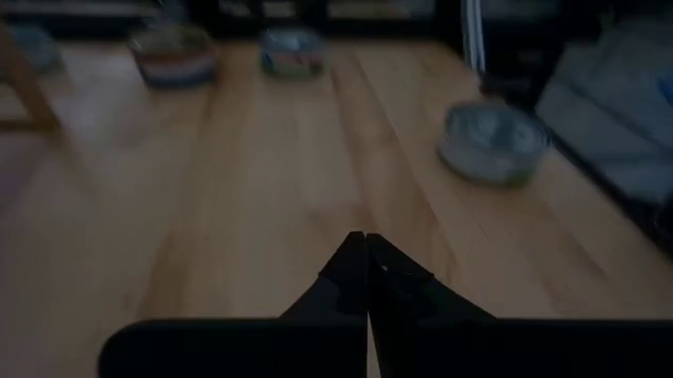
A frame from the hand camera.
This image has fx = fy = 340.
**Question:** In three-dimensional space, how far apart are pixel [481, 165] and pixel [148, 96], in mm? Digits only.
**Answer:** 339

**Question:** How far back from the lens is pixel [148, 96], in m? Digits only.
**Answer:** 0.362

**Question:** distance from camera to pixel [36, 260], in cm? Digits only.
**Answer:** 20.2

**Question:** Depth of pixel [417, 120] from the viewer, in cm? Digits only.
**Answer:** 35.1

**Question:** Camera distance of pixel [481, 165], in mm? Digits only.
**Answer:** 263

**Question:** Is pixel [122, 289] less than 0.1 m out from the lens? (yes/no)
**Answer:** no

